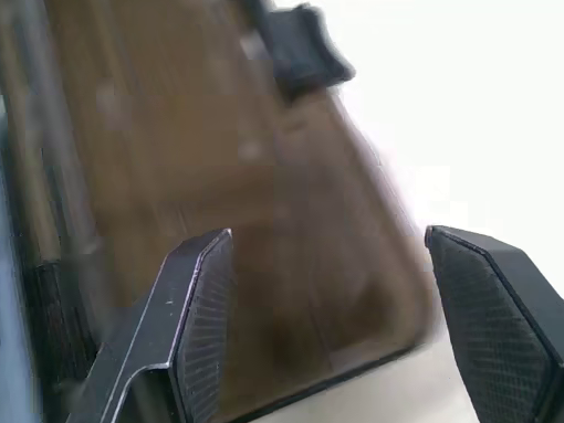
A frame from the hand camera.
the point at column 482, row 287 camera range (cm) = 7.6
the point at column 142, row 232 vs the point at column 95, row 54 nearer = point at column 142, row 232
depth at the point at column 323, row 388 (cm) = 10.2
the point at column 164, row 395 depth from viewpoint (cm) = 6.0
distance from camera to the point at column 332, row 196 (cm) = 13.2
the point at column 321, row 282 depth (cm) = 11.8
